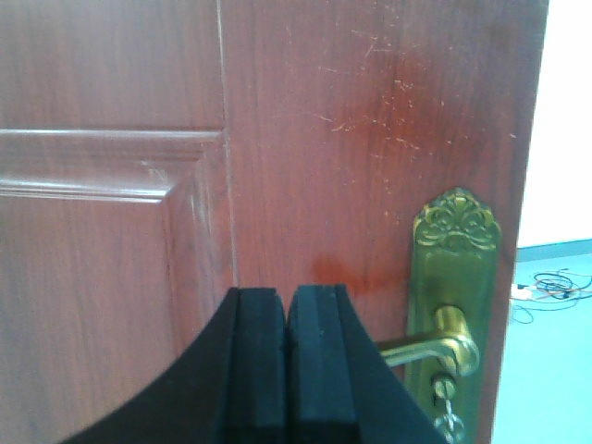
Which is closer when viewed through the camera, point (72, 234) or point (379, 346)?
point (379, 346)

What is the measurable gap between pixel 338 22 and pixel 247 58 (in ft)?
0.188

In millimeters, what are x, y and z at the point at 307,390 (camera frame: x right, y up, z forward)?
(4, -31, 75)

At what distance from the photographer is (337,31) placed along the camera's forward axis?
0.269m

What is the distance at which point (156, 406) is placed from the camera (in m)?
0.069

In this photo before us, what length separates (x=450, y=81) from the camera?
0.275 m

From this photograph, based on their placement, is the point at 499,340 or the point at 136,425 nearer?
the point at 136,425

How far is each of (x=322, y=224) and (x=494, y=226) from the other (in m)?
0.110

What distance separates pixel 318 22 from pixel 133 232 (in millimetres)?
198

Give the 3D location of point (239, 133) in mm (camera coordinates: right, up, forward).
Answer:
(-30, 44, 295)

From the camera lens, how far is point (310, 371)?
8.0 cm

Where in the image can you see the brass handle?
(435,347)

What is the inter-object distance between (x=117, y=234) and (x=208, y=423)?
302 mm

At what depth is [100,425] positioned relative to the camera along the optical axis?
0.217 feet

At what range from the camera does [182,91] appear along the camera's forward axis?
0.944ft

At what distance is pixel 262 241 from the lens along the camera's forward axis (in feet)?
1.056

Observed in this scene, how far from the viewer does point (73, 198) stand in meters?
0.335
